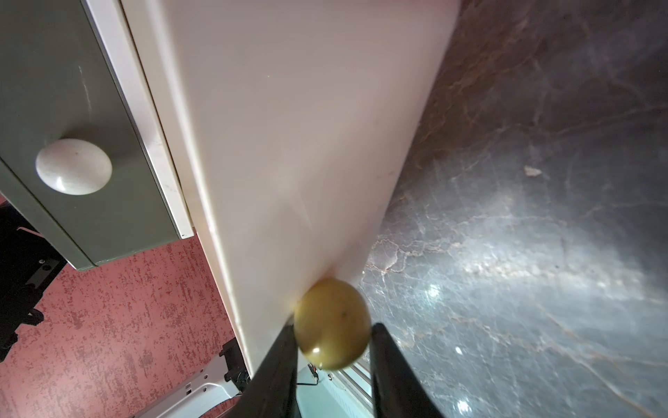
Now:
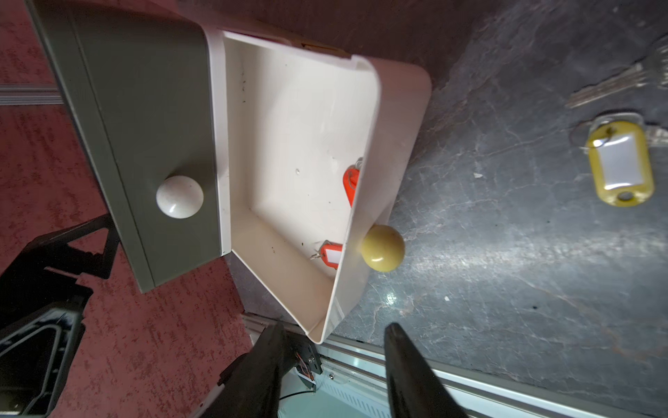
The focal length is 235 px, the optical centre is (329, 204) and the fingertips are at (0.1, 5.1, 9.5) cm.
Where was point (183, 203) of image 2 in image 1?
[71, 176]
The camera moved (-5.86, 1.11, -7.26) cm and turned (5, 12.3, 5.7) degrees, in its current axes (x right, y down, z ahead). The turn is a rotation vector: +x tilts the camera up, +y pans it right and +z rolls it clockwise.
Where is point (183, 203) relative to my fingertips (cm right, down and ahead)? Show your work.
Match in image 1: (71, 176)
Lens distortion: small
Without the rotation = (71, 176) rotated by (-5, -12.3, -5.7) degrees = (-78, 228)
Parallax in x = -78 - 183 = -261 px
Pixels from centre = -78 - 329 = -407 px
Depth = (focal length * move right - pixels from centre * move ahead) / parallax = (235 * (-5.86) - (-407) * (-7.26)) / (-261) = (-1377.1 - 2954.82) / (-261) = -4331.92 / (-261) = 16.6 cm
Right of the camera = (x - centre x) * depth / focal length = (183 - 329) * 16.6 / 235 = -10.3 cm
Down from the camera = (y - centre y) * depth / focal length = (203 - 204) * 16.6 / 235 = -0.1 cm
From the fingertips = (right, down, depth) - fingertips = (-10.3, -0.1, 16.6) - (0.1, 5.1, 9.5) = (-10.4, -5.2, 7.1) cm
Would the fingertips close on that exact spot? no
